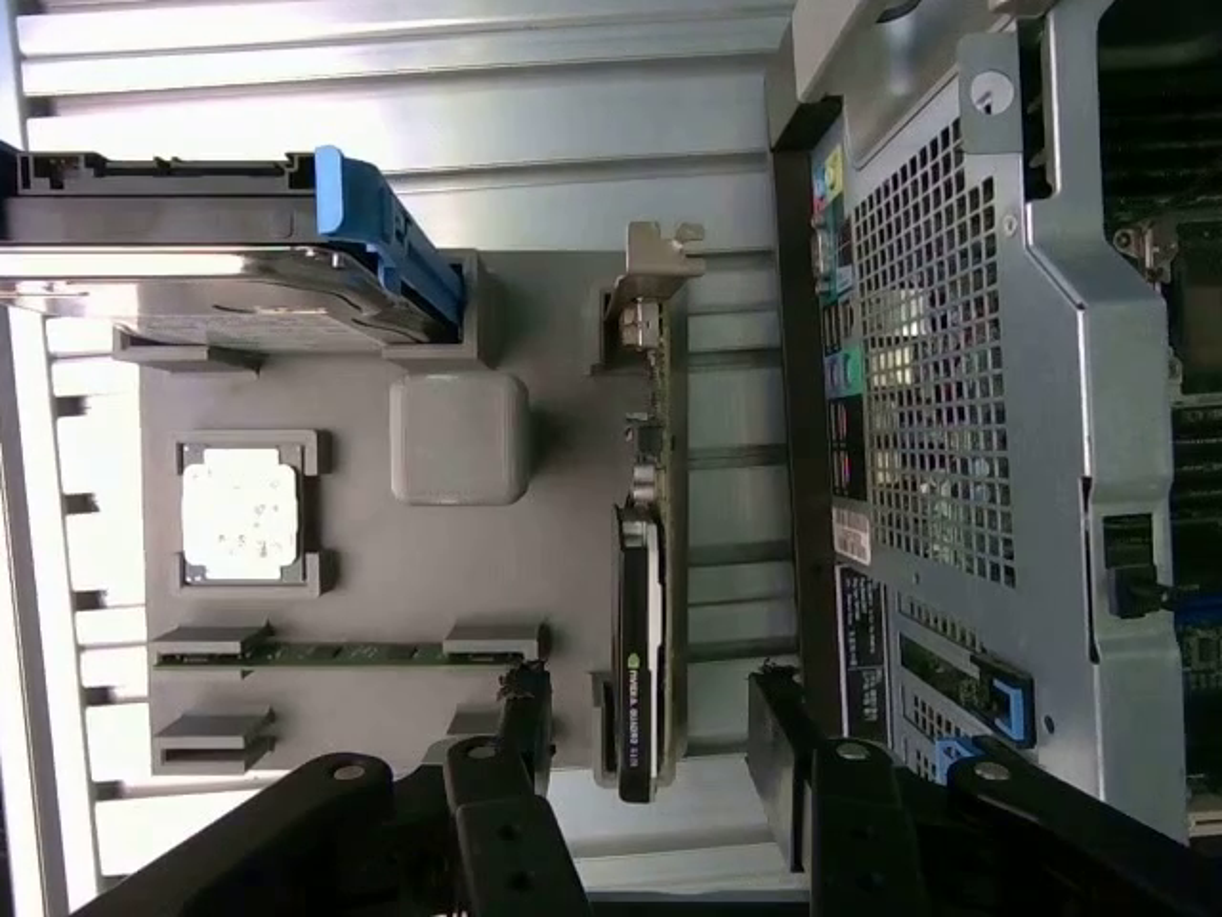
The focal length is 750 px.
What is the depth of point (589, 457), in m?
0.302
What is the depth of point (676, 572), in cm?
30.1
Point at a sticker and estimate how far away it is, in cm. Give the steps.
Pixel: (850, 526)
Edges: (851, 511), (851, 558)
Size in the image = 558 − 511 = 47 px
Physical size ≈ 1.8 cm
Depth = focal length × physical size ÷ size in the image = 750 × 1.8 ÷ 47 = 28.7 cm
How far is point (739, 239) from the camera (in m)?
0.304
